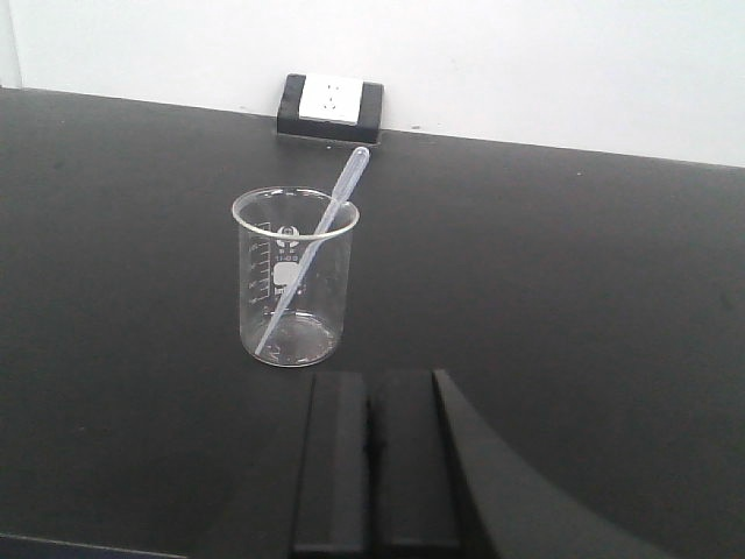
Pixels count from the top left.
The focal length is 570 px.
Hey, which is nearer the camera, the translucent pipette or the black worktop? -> The translucent pipette.
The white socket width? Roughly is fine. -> 87 mm.
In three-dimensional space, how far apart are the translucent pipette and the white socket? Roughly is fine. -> 490 mm.
